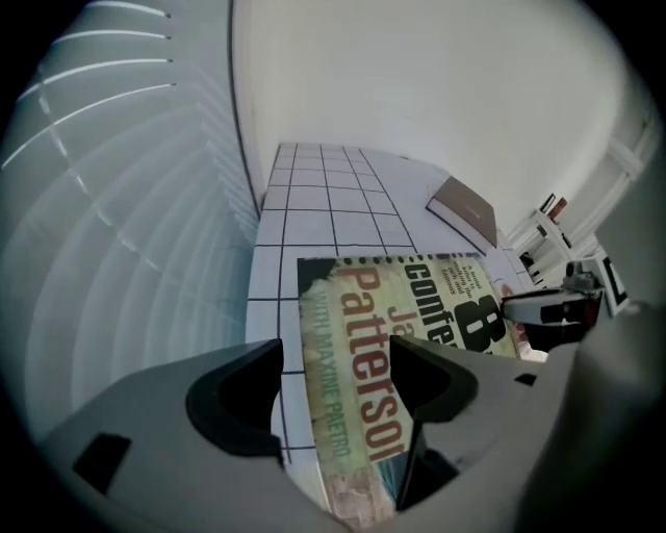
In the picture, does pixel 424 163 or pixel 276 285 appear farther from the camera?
pixel 424 163

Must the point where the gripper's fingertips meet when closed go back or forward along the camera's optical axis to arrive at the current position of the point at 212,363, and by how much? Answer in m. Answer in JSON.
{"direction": "back", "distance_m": 0.063}

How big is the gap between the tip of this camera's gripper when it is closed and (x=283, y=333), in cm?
6.1

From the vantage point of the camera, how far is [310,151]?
34.9 cm

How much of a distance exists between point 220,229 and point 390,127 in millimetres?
520

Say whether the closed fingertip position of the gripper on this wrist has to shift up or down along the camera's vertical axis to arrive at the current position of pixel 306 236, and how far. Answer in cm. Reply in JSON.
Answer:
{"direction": "up", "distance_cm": 8.9}

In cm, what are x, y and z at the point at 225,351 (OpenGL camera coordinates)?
(-5.2, -4.2, -6.1)

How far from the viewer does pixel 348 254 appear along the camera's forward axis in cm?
19.2

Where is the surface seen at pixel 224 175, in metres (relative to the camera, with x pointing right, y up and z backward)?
(-0.131, 0.107, -0.149)

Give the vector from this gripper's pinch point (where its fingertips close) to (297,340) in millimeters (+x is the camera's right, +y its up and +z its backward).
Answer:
(-42, -16, -23)

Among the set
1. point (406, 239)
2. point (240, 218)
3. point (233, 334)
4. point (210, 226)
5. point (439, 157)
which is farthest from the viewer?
point (439, 157)

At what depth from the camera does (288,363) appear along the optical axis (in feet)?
0.397

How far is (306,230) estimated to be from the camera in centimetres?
20.3

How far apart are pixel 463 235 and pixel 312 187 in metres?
0.305

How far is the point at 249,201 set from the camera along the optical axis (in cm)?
20.1

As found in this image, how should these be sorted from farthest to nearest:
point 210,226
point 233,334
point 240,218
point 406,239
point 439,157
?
point 439,157 → point 406,239 → point 240,218 → point 233,334 → point 210,226

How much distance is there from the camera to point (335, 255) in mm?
188

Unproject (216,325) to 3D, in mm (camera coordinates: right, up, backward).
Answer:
(-126, -65, -140)

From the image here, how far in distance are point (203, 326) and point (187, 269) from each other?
2.22 inches

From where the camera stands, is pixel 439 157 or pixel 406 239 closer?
pixel 406 239

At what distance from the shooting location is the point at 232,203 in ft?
0.575

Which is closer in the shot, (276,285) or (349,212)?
(276,285)

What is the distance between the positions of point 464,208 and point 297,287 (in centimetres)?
35.9

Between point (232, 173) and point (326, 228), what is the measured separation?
14.2 cm

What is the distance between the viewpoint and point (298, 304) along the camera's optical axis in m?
0.151

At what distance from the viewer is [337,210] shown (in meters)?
0.233

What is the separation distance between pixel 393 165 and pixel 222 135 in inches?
16.40
